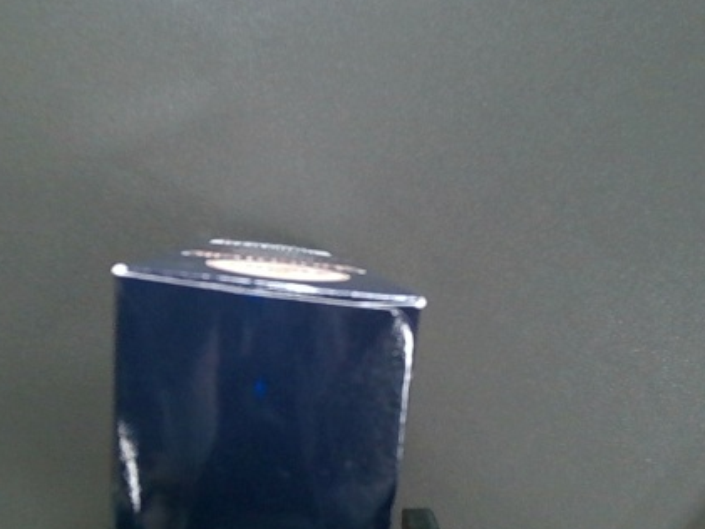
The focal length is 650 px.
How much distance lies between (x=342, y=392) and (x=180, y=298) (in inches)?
1.12

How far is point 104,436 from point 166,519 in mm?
117

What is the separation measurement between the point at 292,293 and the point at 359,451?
27 mm

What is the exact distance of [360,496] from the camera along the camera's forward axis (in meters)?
0.10

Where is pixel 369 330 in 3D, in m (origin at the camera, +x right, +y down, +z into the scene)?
(0.002, 0.010, 0.099)

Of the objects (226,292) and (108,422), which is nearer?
(226,292)

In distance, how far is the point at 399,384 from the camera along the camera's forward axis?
0.10 meters

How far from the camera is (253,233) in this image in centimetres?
20.2

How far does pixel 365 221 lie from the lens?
207mm

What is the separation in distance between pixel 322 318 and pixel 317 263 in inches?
2.67

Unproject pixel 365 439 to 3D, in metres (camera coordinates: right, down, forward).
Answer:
(0.002, 0.028, 0.101)

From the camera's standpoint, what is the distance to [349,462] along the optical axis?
101 mm

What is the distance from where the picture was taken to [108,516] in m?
0.20

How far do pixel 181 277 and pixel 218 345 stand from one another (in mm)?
12

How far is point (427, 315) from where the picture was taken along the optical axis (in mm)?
213

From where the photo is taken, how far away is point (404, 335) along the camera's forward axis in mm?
102

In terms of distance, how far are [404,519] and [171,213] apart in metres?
0.11

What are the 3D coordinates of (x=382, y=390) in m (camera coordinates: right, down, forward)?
(0.005, 0.020, 0.100)

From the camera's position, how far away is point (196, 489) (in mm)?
99
